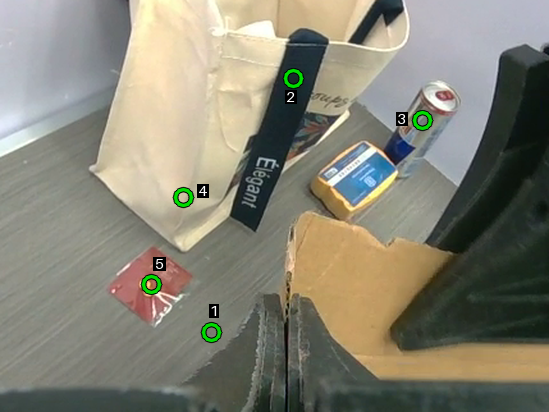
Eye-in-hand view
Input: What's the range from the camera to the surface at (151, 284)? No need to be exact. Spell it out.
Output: Fifty-three centimetres
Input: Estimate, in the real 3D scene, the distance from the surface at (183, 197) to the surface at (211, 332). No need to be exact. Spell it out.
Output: Fourteen centimetres
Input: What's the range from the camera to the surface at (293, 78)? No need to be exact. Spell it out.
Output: Forty-three centimetres
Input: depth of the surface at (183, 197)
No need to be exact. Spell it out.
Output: Fifty-one centimetres
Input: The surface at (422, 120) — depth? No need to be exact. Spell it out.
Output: Sixty-two centimetres
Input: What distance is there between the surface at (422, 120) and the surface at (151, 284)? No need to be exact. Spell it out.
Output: Thirty-eight centimetres
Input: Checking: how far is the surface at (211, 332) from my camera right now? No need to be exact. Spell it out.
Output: Fifty-two centimetres
